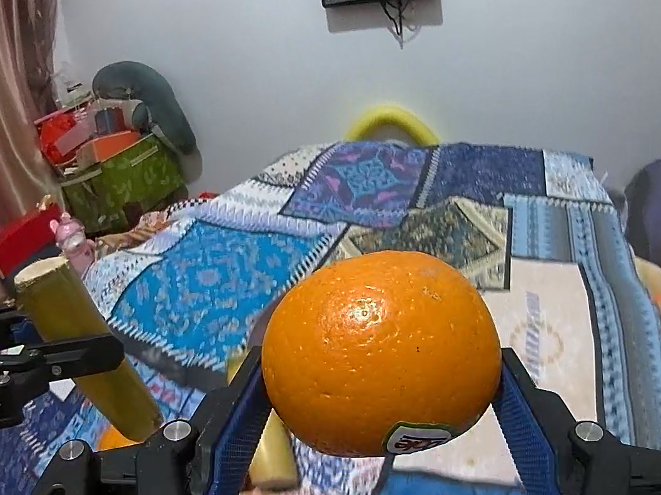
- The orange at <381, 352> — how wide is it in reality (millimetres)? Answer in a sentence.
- Width-wise, the orange at <381, 352> comes in at 62 mm.
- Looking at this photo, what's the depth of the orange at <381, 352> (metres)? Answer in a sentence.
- The orange at <381, 352> lies at roughly 0.085 m from the camera.
